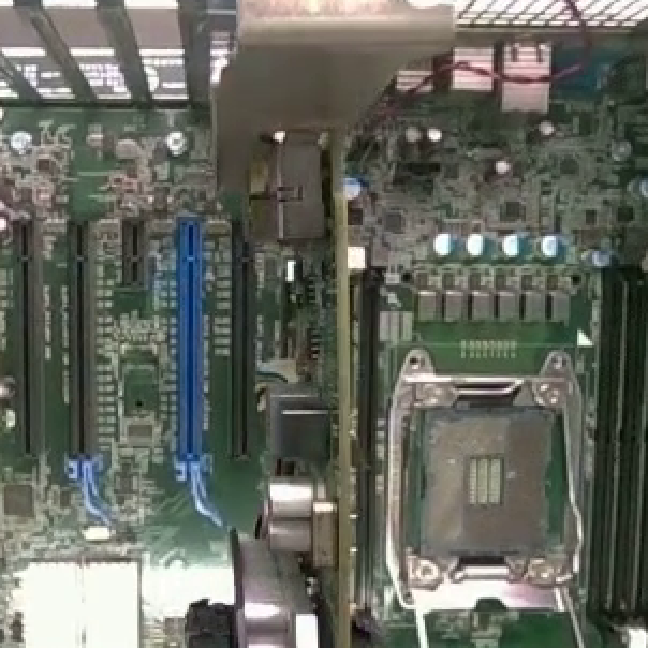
If this photo were mirrored left to right, would the part of the motherboard at (95, 340) end up on the left half? Format: JSON
=> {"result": "no"}
In photo terms, if a rope tied to the CPU socket is pulled leftwards, does the CPU socket move away from the centre or toward the centre? Format: JSON
=> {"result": "toward the centre"}
